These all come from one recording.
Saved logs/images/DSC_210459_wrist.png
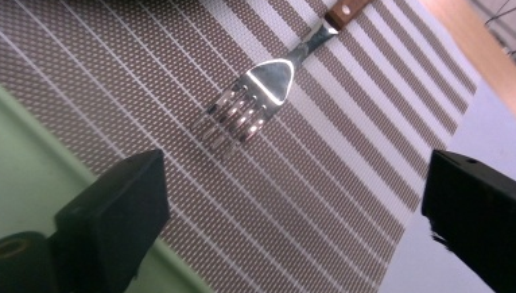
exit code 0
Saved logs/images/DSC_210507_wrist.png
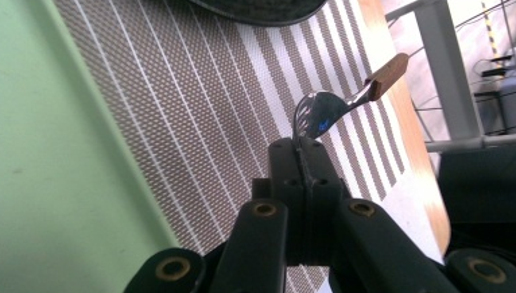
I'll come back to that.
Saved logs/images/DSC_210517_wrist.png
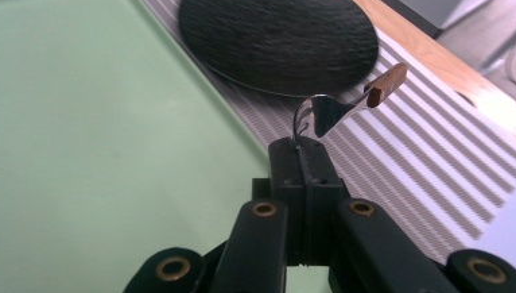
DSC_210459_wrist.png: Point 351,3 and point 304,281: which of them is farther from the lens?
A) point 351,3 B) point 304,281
A
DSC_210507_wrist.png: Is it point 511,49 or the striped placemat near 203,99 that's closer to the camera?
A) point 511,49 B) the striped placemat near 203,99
B
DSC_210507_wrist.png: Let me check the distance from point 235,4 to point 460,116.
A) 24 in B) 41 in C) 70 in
C
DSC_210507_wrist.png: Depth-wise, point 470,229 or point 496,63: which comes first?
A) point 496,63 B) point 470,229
B
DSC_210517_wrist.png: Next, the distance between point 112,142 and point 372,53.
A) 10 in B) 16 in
A
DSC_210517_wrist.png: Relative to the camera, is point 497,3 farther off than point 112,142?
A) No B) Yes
B
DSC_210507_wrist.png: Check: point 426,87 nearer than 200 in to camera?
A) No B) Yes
B
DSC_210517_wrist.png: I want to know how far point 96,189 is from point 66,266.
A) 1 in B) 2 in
B
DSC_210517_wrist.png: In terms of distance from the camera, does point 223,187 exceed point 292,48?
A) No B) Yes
A
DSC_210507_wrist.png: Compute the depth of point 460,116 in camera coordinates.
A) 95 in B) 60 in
B
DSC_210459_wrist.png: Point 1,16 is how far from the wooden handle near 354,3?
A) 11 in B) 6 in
B
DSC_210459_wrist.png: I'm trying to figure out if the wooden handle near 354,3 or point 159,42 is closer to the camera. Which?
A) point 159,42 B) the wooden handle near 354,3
A
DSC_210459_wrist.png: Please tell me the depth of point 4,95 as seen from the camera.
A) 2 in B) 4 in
B
